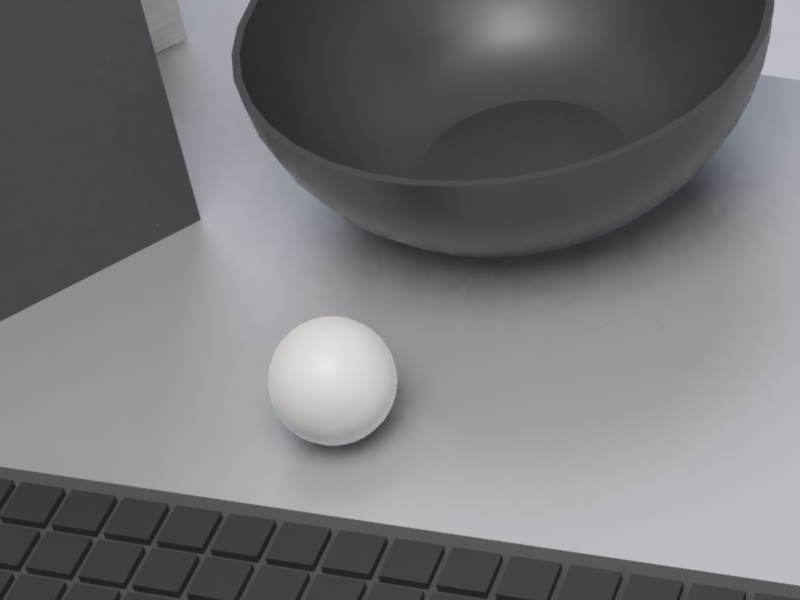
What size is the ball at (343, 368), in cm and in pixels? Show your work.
Physical span ≈ 4.2 cm
Edge pixels: (287, 426), (377, 335)
Span in pixels = sqrt((377 - 287)^2 + (426 - 335)^2) = 128 px
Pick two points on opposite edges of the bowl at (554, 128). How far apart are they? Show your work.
Physical span ≈ 16.5 cm
Edge pixels: (255, 128), (733, 128)
Span in pixels = 733 - 255 = 478 px
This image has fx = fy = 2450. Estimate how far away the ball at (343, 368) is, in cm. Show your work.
Distance = focal length * physical span / span in pixels = 2450 * 4.2 / 128 = 80.4 cm
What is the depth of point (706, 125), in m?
0.821
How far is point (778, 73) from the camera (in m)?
2.509
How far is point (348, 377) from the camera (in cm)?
79.5
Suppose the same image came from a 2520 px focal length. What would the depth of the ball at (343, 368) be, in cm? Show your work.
Distance = focal length * physical span / span in pixels = 2520 * 4.2 / 128 = 82.7 cm
